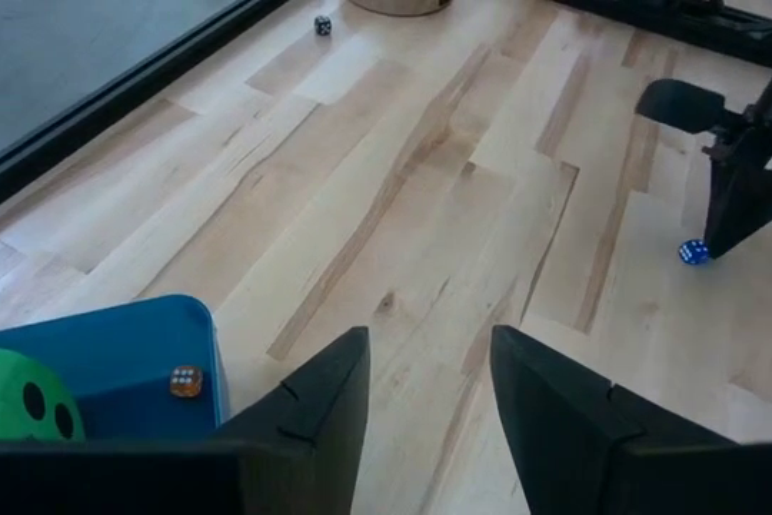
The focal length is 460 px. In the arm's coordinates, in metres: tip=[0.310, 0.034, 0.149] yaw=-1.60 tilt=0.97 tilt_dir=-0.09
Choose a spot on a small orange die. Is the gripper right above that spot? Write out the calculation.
Small orange die: pixel (185, 374)
Going straight down, the gripper lands at: (386, 479)
Gap right in the image ~ -0.112 m
Gap up in the image ~ 0.049 m
Image right, in the arm's axes = (cos(yaw), sin(yaw)) = (cos(-1.60), sin(-1.60)) = (-0.029, -1.000)
Image up, in the arm's axes = (-sin(yaw), cos(yaw)) = (1.000, -0.029)
Move = gap right * image right + gap up * image up = -0.112 * (-0.029, -1.000) + 0.049 * (1.000, -0.029) = (0.052, 0.111) m
New position = tip + move = (0.310, 0.034) + (0.052, 0.111) = (0.362, 0.145) m
Length of the move = sqrt(0.052**2 + 0.111**2) = 0.123 m
Lined up (within 0.02 m)? 0.123 >= 0.02, so no
